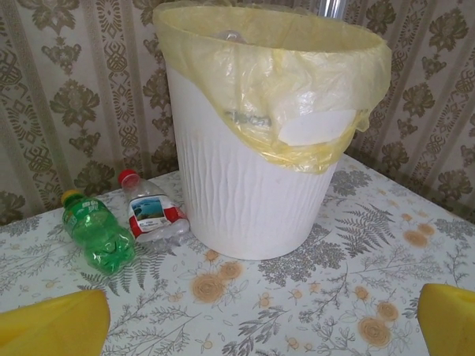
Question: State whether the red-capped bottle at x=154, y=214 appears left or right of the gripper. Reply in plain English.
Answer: Left, no doubt.

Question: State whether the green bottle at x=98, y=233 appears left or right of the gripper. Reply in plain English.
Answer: Left, no doubt.

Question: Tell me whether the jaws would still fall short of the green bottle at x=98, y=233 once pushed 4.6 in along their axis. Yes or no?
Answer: yes

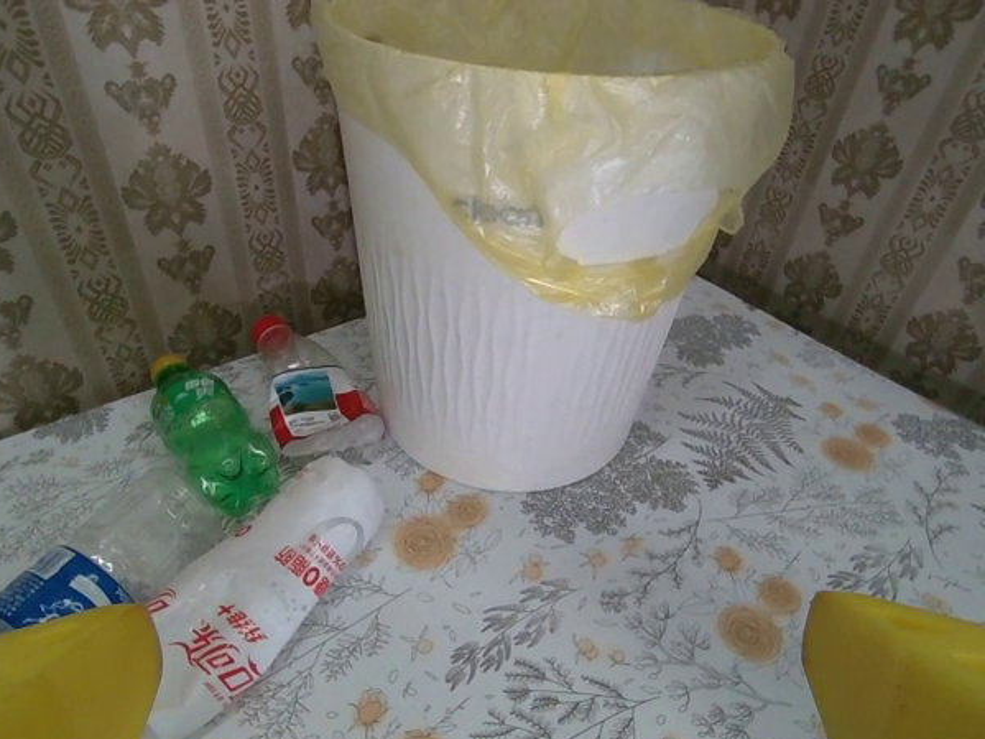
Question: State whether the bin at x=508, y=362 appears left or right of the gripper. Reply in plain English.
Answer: Right, no doubt.

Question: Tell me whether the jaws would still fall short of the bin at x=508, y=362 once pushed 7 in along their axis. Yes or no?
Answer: yes

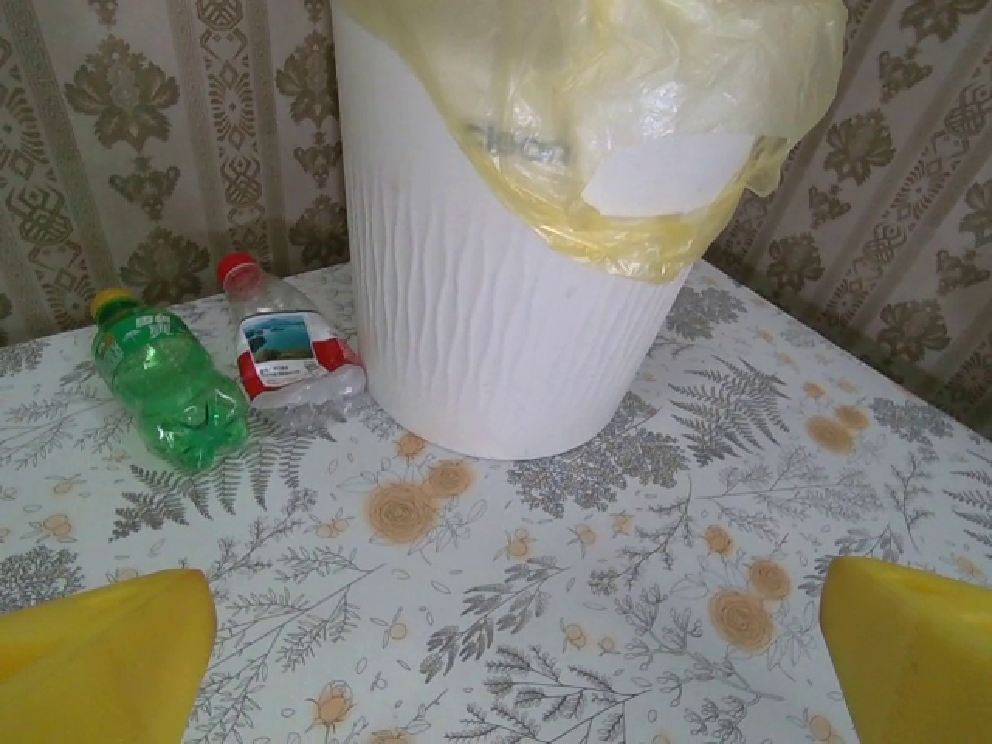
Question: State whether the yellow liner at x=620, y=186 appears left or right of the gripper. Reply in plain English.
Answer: Right, no doubt.

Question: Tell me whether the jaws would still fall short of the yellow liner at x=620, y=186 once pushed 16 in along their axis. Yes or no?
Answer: no

